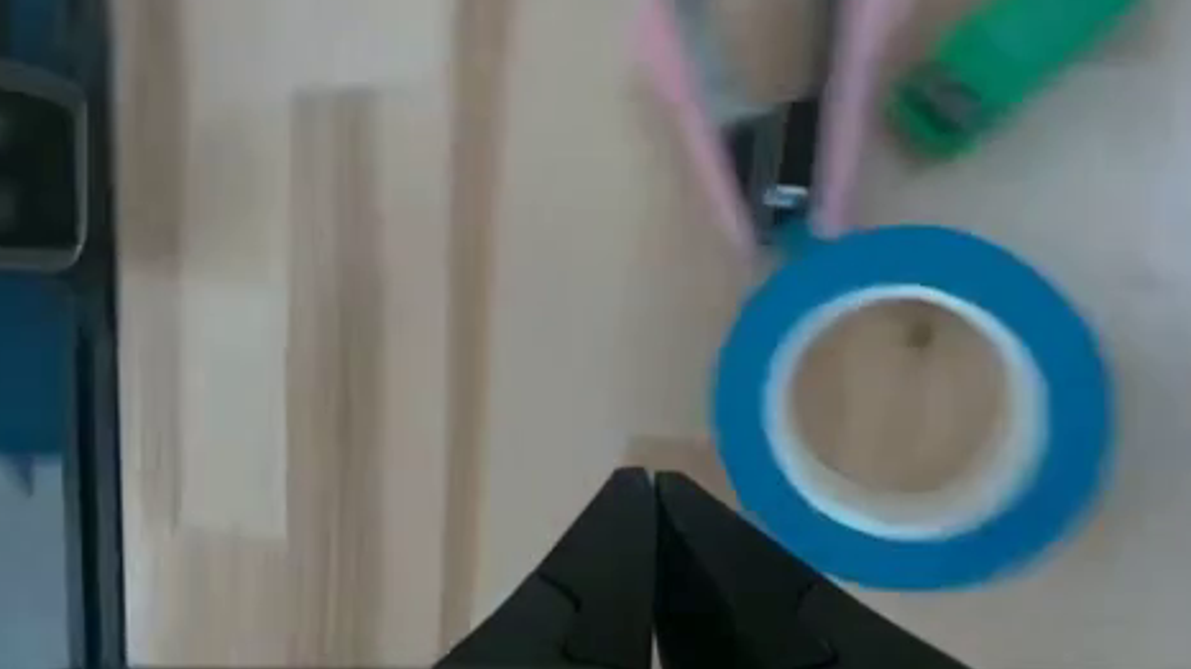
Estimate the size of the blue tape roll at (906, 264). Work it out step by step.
Real size: about 6.0 cm
Opposite edges: (714, 408), (1110, 408)
Size in pixels = 1110 - 714 = 396 px
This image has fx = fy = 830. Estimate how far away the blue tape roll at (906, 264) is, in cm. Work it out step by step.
Distance = focal length * real size / size in pixels = 830 * 6.0 / 396 = 12.6 cm
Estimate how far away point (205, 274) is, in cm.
21.0
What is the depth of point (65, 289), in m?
0.220
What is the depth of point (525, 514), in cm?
18.6
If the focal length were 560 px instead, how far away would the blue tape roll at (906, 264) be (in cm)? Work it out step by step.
Distance = focal length * real size / size in pixels = 560 * 6.0 / 396 = 8.5 cm
